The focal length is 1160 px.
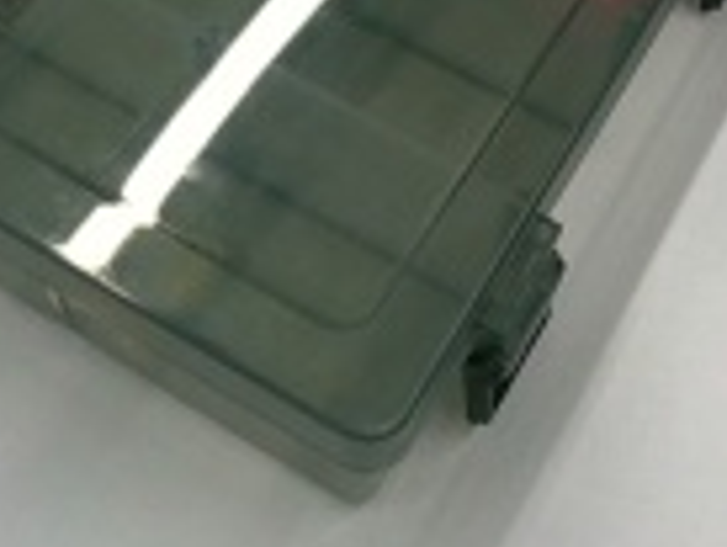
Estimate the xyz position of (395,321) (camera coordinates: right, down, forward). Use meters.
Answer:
(0.005, 0.007, 0.179)

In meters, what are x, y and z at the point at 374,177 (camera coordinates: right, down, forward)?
(0.002, -0.016, 0.195)

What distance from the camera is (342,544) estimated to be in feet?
0.687

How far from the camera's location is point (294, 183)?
19.4 cm

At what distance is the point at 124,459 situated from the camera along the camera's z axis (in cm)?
21.5

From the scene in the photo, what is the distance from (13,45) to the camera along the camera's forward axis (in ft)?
0.662

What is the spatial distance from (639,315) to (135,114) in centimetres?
10.7

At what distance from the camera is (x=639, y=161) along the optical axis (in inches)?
9.80

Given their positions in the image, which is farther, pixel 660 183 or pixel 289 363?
pixel 660 183

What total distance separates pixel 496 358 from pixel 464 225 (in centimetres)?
2.5

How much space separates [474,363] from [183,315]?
52 mm

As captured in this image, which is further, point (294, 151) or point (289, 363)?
point (294, 151)

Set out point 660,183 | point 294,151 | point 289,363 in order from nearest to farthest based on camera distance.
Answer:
point 289,363 < point 294,151 < point 660,183

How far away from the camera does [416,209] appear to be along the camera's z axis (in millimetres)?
191

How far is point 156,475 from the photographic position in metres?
0.213

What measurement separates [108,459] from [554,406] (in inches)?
3.28

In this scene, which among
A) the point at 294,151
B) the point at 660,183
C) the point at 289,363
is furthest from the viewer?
the point at 660,183

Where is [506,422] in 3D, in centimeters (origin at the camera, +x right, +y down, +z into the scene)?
(2.8, 2.8, 22.1)

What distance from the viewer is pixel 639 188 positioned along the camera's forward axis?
0.246m

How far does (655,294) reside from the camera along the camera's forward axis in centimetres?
23.5

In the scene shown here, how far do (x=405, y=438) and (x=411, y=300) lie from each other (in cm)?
2.1
